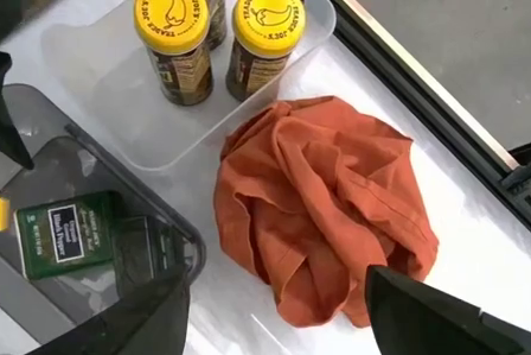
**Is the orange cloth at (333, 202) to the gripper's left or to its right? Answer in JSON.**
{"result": "right"}

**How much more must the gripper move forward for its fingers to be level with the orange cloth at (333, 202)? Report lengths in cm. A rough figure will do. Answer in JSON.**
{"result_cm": 20}

